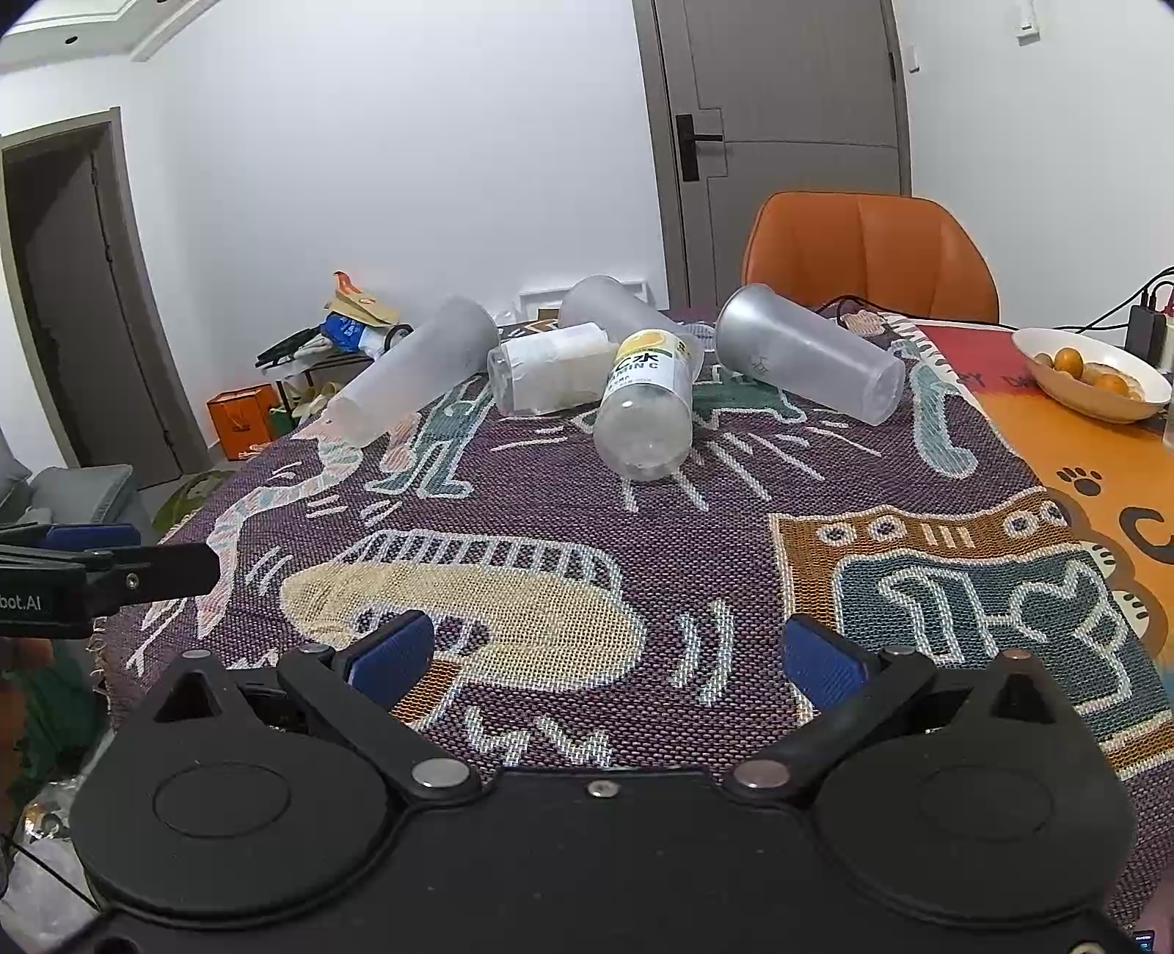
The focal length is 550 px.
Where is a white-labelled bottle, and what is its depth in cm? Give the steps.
Position in the image: (546, 379)
Endpoints: (546, 332), (563, 410)
Span in the image = √((563 - 546)² + (410 - 332)²) = 80 px
Real span ≈ 6.6 cm
Distance from the camera = focal length · real span / span in the image = 550 · 6.6 / 80 = 45.4 cm
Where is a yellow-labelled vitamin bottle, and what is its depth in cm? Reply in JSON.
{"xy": [646, 400], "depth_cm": 32.8}
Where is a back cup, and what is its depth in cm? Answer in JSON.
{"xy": [610, 300], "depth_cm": 50.1}
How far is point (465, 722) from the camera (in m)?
0.21
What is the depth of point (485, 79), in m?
1.45
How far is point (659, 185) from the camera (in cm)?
159.6
